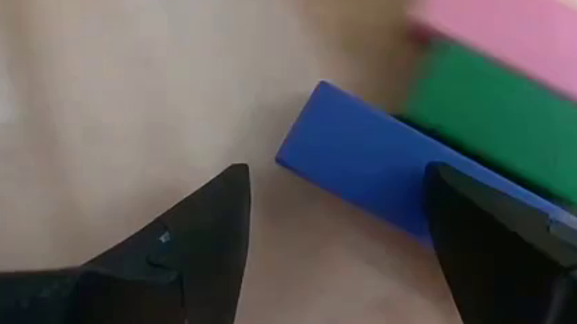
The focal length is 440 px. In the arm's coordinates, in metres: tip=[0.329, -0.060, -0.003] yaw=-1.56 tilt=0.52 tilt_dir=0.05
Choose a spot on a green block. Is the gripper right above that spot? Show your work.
Green block: at (545, 139)
Going straight down, the gripper lands at: (348, 181)
Error right in the picture ≈ 0.043 m
Error up in the picture ≈ 0.010 m
Picture right, in the arm's axes = (cos(yaw), sin(yaw)) = (cos(-1.56), sin(-1.56)) = (0.011, -1.000)
Picture up, in the arm's axes = (-sin(yaw), cos(yaw)) = (1.000, 0.011)
Move = error right × picture right + error up × picture up = 0.043 × (0.011, -1.000) + 0.010 × (1.000, 0.011) = (0.010, -0.043) m
Goal = tip + move = (0.329, -0.060) + (0.010, -0.043) = (0.339, -0.103) m
Distance to move = √(0.010² + (-0.043)²) = 0.044 m
Lined up (within 0.02 m)? 0.044 ≥ 0.02, so no
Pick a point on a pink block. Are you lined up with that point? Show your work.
Pink block: at (545, 38)
Going straight down, the gripper lands at: (348, 181)
Error right in the picture ≈ 0.045 m
Error up in the picture ≈ 0.033 m
Picture right, in the arm's axes = (cos(yaw), sin(yaw)) = (cos(-1.56), sin(-1.56)) = (0.011, -1.000)
Picture up, in the arm's axes = (-sin(yaw), cos(yaw)) = (1.000, 0.011)
Move = error right × picture right + error up × picture up = 0.045 × (0.011, -1.000) + 0.033 × (1.000, 0.011) = (0.033, -0.045) m
Goal = tip + move = (0.329, -0.060) + (0.033, -0.045) = (0.362, -0.105) m
Distance to move = √(0.033² + (-0.045)²) = 0.056 m
Lined up (within 0.02 m)? 0.056 ≥ 0.02, so no
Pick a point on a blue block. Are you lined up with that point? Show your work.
Blue block: at (380, 168)
Going straight down, the gripper lands at: (348, 181)
Error right in the picture ≈ 0.006 m
Error up in the picture ≈ 0.003 m
Picture right, in the arm's axes = (cos(yaw), sin(yaw)) = (cos(-1.56), sin(-1.56)) = (0.011, -1.000)
Picture up, in the arm's axes = (-sin(yaw), cos(yaw)) = (1.000, 0.011)
Move = error right × picture right + error up × picture up = 0.006 × (0.011, -1.000) + 0.003 × (1.000, 0.011) = (0.003, -0.006) m
Goal = tip + move = (0.329, -0.060) + (0.003, -0.006) = (0.332, -0.066) m
Distance to move = √(0.003² + (-0.006)²) = 0.007 m
Lined up (within 0.02 m)? 0.007 < 0.02, so yes
